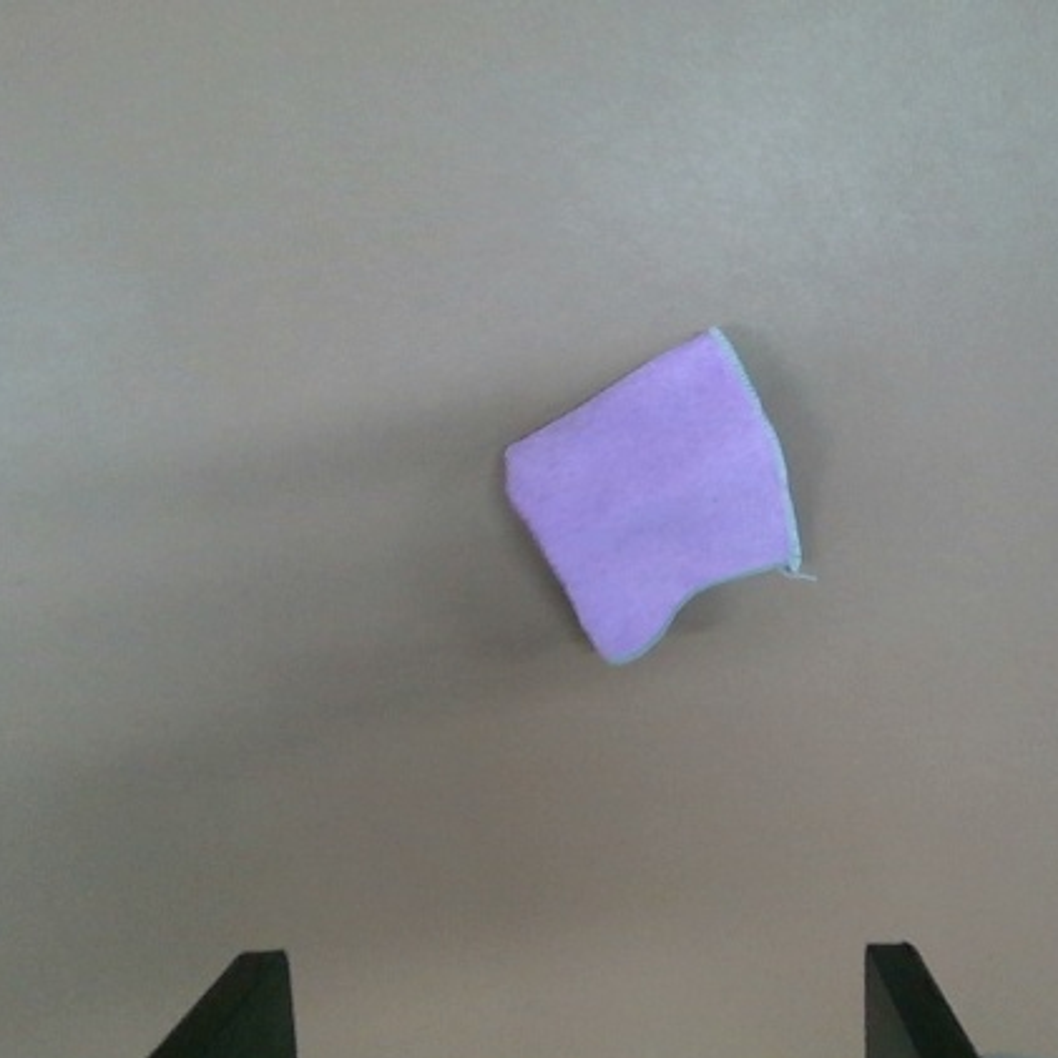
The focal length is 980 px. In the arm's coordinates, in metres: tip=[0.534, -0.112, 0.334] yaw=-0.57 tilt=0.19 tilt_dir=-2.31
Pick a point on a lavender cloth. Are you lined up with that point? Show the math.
Lavender cloth: pixel (654, 501)
Where the gripper would land: (637, 537)
Gap right in the picture ≈ 0.008 m
Gap up in the picture ≈ 0.017 m
Picture right, in the arm's axes = (cos(yaw), sin(yaw)) = (cos(-0.57), sin(-0.57)) = (0.842, -0.540)
Picture up, in the arm's axes = (-sin(yaw), cos(yaw)) = (0.540, 0.842)
Move = gap right × picture right + gap up × picture up = 0.008 × (0.842, -0.540) + 0.017 × (0.540, 0.842) = (0.016, 0.010) m
Target = tip + move = (0.534, -0.112) + (0.016, 0.010) = (0.550, -0.102) m
Distance to move = √(0.016² + 0.010²) = 0.019 m
Lined up (within 0.02 m)? 0.019 < 0.02, so yes
